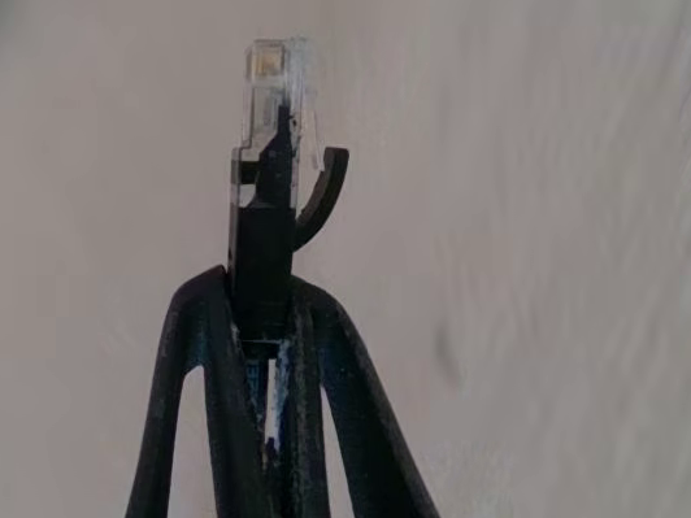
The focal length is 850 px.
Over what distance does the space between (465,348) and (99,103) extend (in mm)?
96

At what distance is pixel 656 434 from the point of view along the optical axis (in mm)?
192

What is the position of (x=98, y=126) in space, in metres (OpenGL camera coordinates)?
(-0.055, 0.030, -0.183)

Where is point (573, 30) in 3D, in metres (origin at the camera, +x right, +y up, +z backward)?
(0.047, 0.048, -0.197)

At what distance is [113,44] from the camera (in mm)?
185

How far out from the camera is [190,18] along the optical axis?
188mm

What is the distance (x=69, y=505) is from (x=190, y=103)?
0.093m

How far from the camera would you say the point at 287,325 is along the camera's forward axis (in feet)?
0.374

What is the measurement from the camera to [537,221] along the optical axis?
0.193 meters

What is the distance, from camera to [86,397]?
0.178 meters

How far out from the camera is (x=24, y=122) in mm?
182

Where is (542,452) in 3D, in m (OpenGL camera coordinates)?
(0.041, -0.042, -0.189)

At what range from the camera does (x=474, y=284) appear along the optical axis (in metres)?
0.190

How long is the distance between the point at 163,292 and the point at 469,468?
76 mm

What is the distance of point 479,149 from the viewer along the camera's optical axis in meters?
0.193

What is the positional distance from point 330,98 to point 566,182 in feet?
0.176

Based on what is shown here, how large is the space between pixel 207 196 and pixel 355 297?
3.9cm

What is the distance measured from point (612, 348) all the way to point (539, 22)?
0.071m
